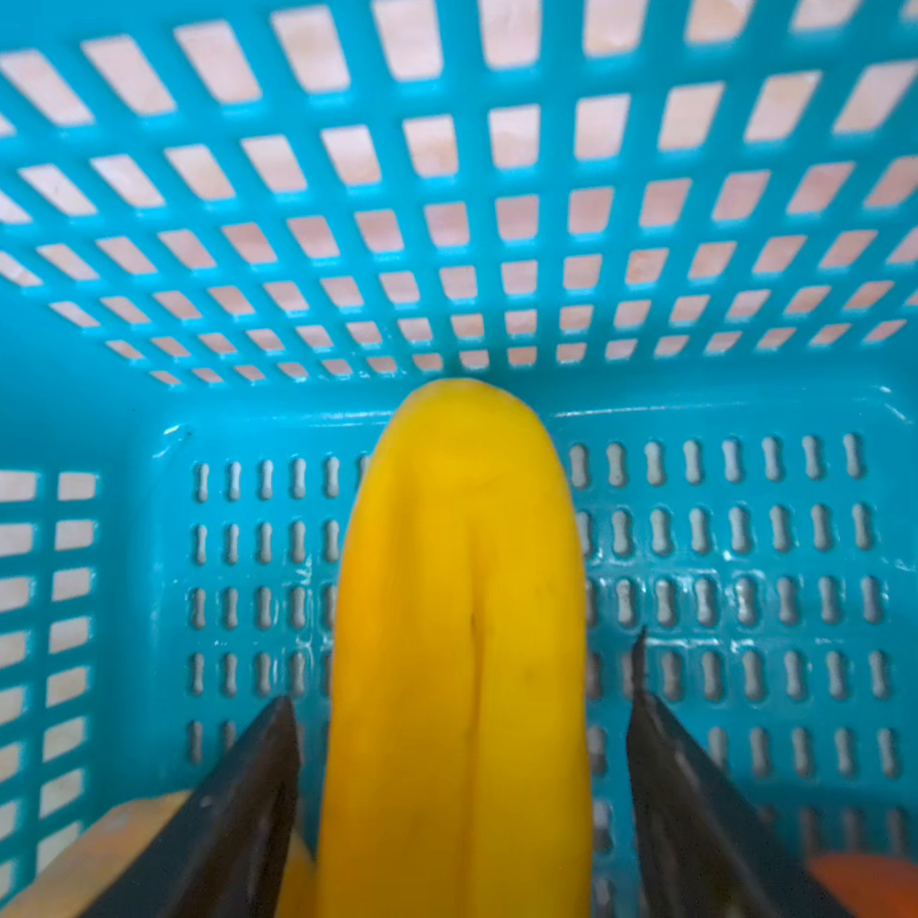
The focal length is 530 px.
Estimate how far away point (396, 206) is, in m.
0.080
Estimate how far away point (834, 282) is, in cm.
9.8
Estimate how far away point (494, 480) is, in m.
0.091
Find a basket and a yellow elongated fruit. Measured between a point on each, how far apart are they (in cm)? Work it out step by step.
Basket: pixel (105, 227), depth ≈ 8.3 cm
Yellow elongated fruit: pixel (455, 816), depth ≈ 8.0 cm
Difference across the image ≈ 10.0 cm
Depth difference = 8.3 - 8.0 = 0.3 cm
Straight-line distance = sqrt(difference across the image^2 + depth difference^2) = sqrt(10.0^2 + 0.3^2) = 10.0 cm
